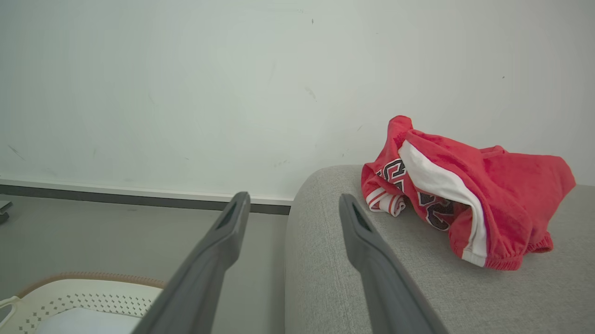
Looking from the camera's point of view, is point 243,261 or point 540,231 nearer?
point 540,231

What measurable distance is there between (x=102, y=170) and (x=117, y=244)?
0.252 m

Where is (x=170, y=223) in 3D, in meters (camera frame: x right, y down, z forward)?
(-0.410, 0.127, 0.730)

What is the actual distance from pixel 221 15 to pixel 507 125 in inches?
34.15

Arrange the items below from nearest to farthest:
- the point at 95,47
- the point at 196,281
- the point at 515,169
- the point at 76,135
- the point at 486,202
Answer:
the point at 196,281 → the point at 486,202 → the point at 515,169 → the point at 95,47 → the point at 76,135

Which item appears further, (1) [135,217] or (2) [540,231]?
(1) [135,217]

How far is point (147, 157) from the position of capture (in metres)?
0.688

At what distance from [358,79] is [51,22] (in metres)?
0.761

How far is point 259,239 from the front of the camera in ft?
2.366

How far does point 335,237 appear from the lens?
0.306 m

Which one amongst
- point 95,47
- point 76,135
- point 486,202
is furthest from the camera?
point 76,135

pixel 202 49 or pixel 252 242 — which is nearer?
pixel 202 49

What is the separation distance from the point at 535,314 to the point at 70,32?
0.961 metres

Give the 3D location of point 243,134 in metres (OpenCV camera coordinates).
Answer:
(-0.156, -0.147, 0.664)

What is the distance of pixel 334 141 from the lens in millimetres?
688

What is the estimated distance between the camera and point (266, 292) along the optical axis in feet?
1.873

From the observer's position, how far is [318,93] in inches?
24.02

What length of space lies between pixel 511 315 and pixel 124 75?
842 millimetres

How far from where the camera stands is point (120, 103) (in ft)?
1.974

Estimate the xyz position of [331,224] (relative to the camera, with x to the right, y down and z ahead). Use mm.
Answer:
(50, 58, 330)

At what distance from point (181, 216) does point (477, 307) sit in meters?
0.792

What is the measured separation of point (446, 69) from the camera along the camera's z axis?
58.3cm

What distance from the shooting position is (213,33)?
0.528 meters
